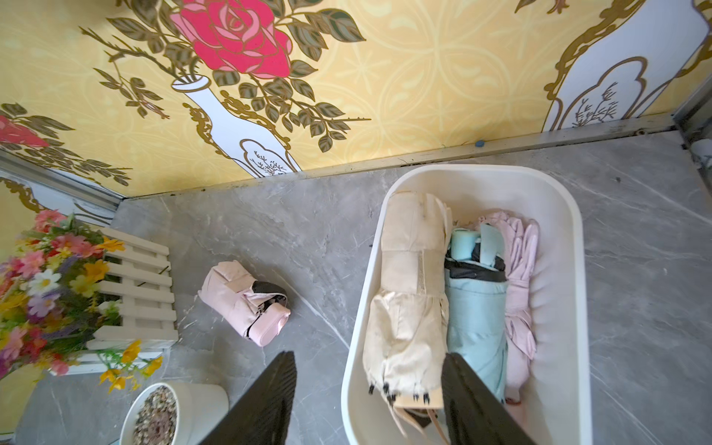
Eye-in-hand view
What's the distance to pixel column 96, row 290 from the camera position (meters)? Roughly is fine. 0.36 meters
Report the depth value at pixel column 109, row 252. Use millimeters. 410 millimeters
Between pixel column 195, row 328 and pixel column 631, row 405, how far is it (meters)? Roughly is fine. 0.59 meters
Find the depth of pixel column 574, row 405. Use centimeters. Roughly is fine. 16 centimeters
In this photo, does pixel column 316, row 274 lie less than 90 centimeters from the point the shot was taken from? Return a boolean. True
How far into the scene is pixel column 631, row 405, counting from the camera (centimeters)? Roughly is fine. 24 centimeters
